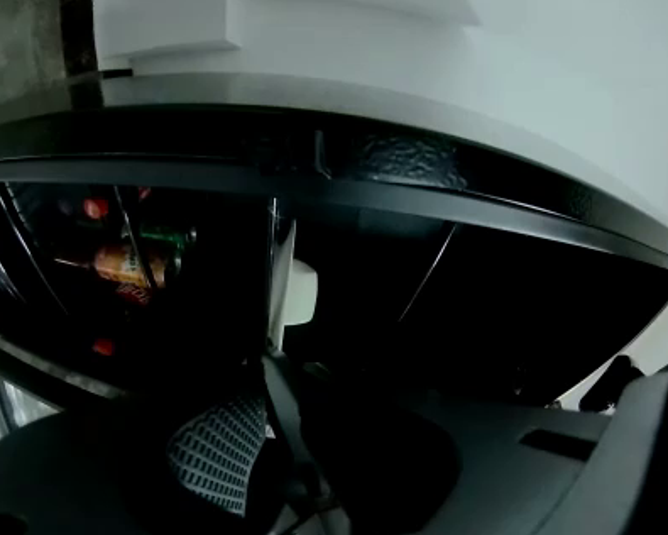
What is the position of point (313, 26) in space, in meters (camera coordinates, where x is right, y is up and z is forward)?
(-0.020, 0.450, 0.360)

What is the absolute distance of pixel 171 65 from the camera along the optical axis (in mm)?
366

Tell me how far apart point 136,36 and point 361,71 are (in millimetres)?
446

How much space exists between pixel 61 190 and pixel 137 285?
6.14 inches

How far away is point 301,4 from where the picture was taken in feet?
1.074

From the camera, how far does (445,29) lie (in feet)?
1.232

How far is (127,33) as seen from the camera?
257 mm

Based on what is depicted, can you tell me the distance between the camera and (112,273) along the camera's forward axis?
0.260 meters

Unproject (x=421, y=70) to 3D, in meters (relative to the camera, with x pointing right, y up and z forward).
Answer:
(0.196, 0.395, 0.434)

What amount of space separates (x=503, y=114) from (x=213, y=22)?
635 millimetres

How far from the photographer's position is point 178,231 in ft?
1.076

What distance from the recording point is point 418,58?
1.367ft

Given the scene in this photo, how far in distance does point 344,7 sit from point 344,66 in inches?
4.54

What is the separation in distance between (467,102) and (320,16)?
14.11 inches

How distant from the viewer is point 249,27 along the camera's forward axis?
1.130 feet

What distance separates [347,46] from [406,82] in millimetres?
141

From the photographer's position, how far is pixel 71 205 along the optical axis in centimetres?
20.7

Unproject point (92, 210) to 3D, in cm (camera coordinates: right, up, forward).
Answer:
(-27.9, 6.1, 21.2)
